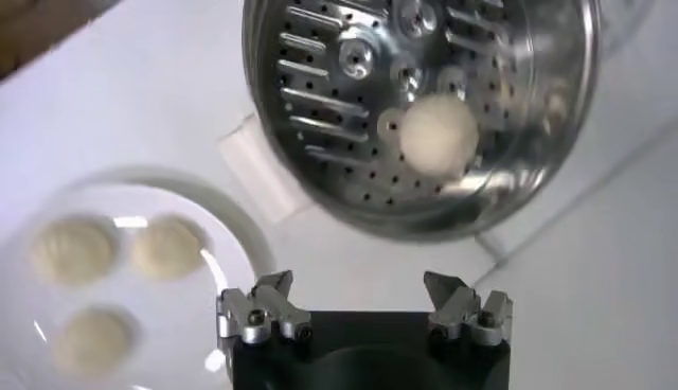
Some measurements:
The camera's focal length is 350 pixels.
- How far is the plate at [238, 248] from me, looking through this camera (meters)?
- The z-distance from the camera to the plate at [238, 248] is 0.452 m.
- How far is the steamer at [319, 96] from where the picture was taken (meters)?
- The distance from the camera to the steamer at [319, 96] is 0.328 m.
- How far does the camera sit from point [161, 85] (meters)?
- From the viewpoint of this photo, point [161, 85] is 0.429 m away.
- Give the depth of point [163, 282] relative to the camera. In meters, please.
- Point [163, 282] has a depth from the camera of 0.461 m.
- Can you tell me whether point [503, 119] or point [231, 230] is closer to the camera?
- Depth-wise, of point [503, 119] and point [231, 230], the nearer is point [503, 119].
